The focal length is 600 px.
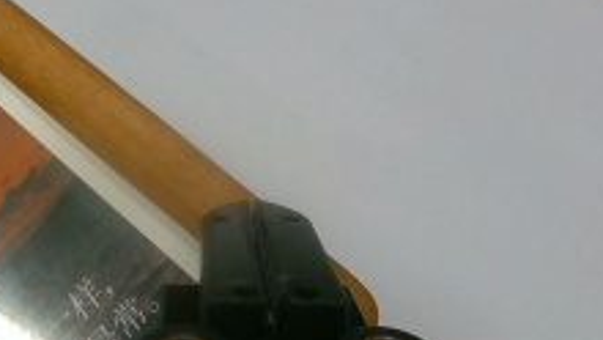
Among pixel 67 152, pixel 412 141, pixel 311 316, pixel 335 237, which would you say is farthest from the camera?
pixel 412 141

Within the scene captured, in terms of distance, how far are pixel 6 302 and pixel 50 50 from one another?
1.92 inches

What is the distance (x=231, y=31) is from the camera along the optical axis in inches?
9.19

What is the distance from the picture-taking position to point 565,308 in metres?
0.181

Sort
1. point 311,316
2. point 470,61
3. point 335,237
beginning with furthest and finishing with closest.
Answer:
point 470,61, point 335,237, point 311,316

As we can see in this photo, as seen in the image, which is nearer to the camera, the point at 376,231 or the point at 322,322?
the point at 322,322

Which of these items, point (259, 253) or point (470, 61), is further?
point (470, 61)

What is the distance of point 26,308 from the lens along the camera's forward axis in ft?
0.283

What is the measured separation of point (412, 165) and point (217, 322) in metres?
0.140

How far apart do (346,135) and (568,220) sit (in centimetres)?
7.3

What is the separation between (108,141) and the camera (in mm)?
99

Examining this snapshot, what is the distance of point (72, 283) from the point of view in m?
0.089

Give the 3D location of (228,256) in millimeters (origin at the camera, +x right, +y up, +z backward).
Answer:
(-10, -12, -84)

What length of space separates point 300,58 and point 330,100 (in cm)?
2.3

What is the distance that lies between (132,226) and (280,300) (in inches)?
1.24

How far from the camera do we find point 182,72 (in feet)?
0.707

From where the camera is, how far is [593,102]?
23.7 centimetres

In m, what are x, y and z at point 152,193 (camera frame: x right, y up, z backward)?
(-0.025, -0.004, -0.097)

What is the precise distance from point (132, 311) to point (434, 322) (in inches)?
4.15

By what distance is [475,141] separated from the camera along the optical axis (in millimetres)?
216

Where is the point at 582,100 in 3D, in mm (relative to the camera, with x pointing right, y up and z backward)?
(98, 24, -237)

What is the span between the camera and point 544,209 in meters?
0.202

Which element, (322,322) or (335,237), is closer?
(322,322)
